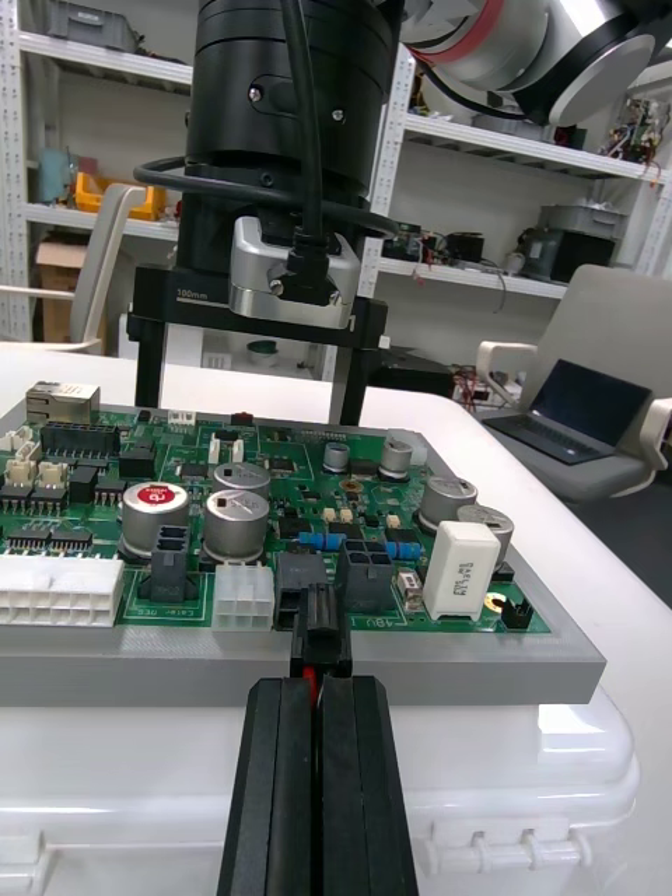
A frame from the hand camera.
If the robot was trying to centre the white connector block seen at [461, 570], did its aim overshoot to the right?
No.

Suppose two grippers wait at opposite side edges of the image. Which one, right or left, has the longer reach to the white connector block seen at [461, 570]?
Left.

